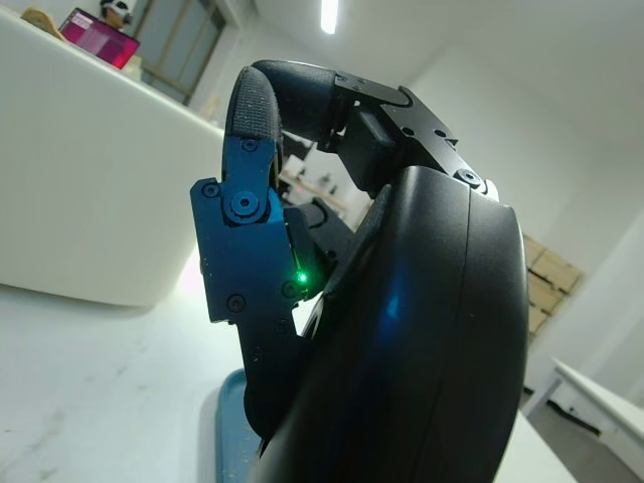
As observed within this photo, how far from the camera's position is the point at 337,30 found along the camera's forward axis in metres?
3.26

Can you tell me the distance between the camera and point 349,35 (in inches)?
126.92

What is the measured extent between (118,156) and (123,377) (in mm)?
140

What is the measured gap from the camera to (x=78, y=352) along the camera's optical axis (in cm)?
18.4

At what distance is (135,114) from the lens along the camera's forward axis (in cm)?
19.1

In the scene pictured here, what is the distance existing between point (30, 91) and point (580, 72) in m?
3.55

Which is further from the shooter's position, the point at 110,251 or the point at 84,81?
the point at 110,251

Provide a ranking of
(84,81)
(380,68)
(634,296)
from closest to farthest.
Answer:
(84,81) → (634,296) → (380,68)

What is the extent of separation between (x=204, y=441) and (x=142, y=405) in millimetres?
42

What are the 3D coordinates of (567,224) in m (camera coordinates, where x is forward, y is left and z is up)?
(3.124, -2.630, 0.137)

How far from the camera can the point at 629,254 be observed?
2578 millimetres

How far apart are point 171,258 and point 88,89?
12.9 cm

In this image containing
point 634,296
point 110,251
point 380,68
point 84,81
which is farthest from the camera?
point 380,68

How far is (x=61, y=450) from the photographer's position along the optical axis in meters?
0.14

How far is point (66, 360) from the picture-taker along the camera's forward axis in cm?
17.5

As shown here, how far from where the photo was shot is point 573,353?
108.34 inches

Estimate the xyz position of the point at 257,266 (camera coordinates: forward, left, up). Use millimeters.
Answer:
(75, 14, -7)

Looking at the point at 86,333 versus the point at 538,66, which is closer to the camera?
the point at 86,333

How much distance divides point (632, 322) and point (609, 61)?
217.1 cm

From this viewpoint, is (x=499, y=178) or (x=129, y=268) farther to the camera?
(x=499, y=178)

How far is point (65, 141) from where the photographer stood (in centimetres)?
18.2

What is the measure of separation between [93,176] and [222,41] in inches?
160.17

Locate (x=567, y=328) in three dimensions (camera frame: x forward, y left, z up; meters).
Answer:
(2.755, -2.327, -0.832)
